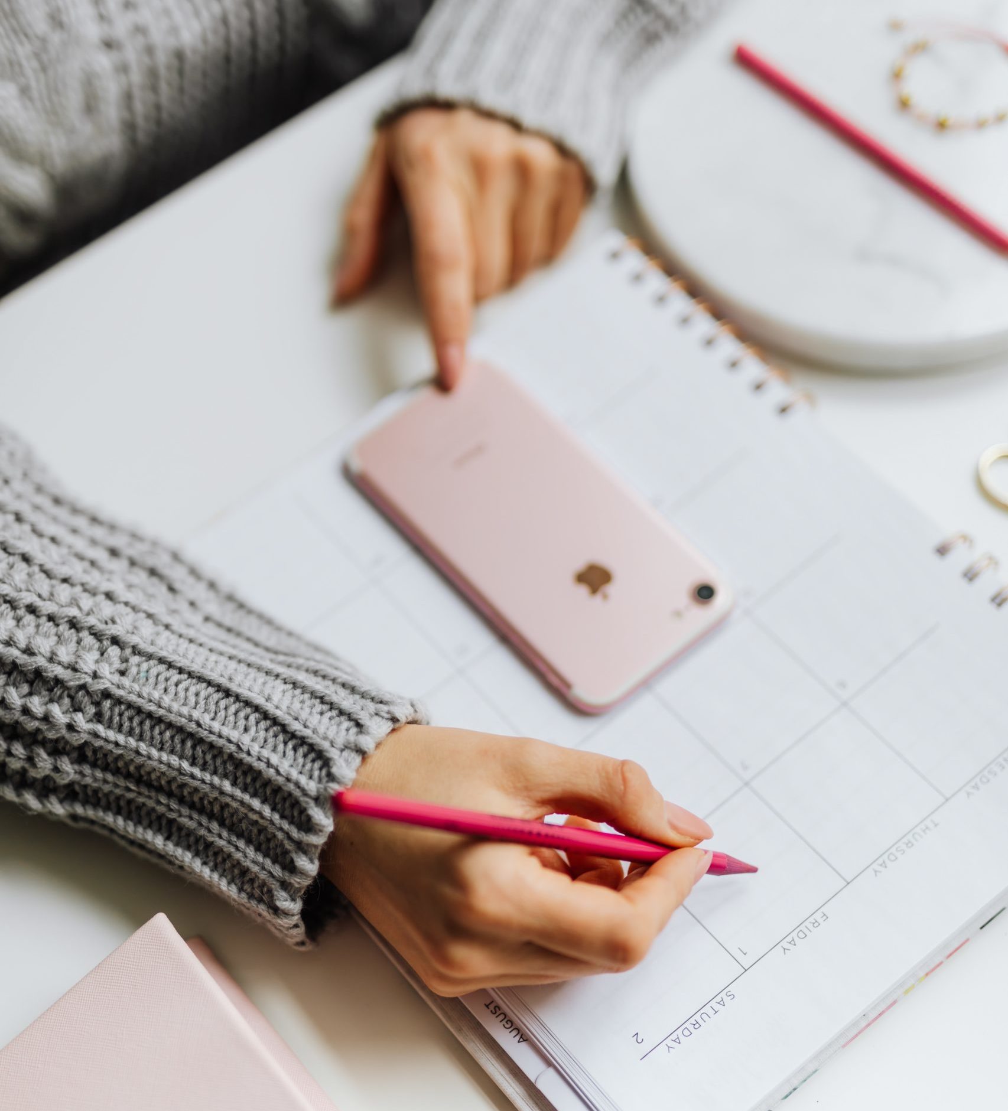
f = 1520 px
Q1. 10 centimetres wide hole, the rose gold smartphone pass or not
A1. yes

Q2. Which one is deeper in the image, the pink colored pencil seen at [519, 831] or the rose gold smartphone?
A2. the rose gold smartphone

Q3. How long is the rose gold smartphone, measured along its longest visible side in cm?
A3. about 13 centimetres

